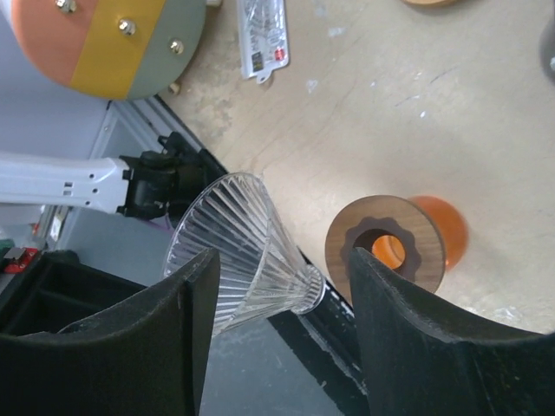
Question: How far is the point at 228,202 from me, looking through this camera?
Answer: 0.225 m

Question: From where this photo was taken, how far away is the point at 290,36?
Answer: 0.507 m

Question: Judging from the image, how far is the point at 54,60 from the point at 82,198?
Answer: 0.178 m

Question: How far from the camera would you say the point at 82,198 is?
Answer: 0.453 m

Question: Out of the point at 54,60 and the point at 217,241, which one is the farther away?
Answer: The point at 54,60

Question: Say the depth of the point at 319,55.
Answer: 0.483 m

